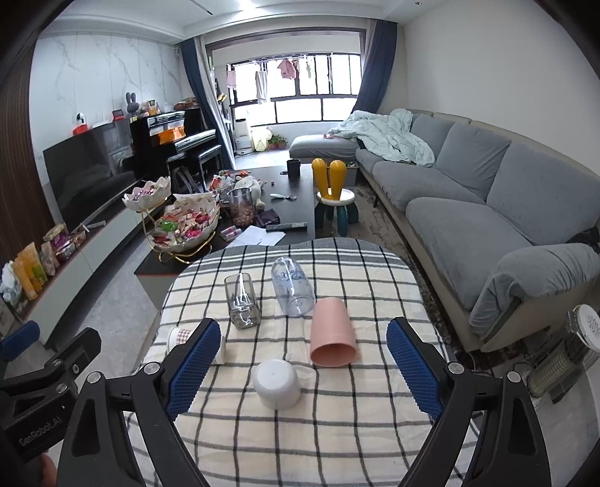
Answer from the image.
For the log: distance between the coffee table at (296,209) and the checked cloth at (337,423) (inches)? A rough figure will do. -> 35
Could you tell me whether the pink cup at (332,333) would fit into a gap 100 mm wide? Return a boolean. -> true
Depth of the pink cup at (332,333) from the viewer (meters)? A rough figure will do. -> 0.33
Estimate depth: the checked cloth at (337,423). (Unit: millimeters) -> 272
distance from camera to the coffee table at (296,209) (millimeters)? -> 1035
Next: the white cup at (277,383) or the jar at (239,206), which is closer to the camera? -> white cup
